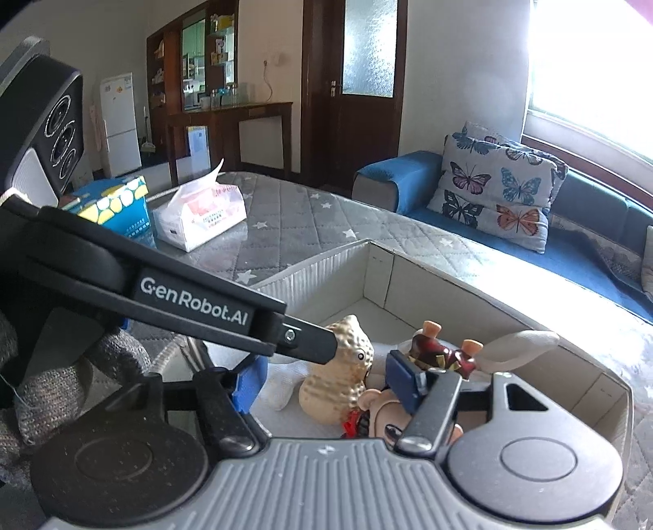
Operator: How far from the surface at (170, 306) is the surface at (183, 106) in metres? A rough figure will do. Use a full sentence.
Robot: Measured point to point, the surface at (183, 106) and the surface at (170, 306) are 4.4 meters apart.
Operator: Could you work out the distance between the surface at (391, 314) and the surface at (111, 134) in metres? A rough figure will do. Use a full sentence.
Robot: A straight line from the surface at (391, 314) to the surface at (111, 134) would be 4.2 meters long.
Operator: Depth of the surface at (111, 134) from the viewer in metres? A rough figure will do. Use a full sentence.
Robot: Along the camera's viewing axis, the surface at (111, 134) is 2.8 meters out.
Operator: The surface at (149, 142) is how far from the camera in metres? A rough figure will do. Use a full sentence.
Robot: The surface at (149, 142) has a depth from the camera of 3.5 meters.
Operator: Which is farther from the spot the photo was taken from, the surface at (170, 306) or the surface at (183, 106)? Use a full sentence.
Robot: Checking the surface at (170, 306) against the surface at (183, 106), the farther from the camera turns out to be the surface at (183, 106).
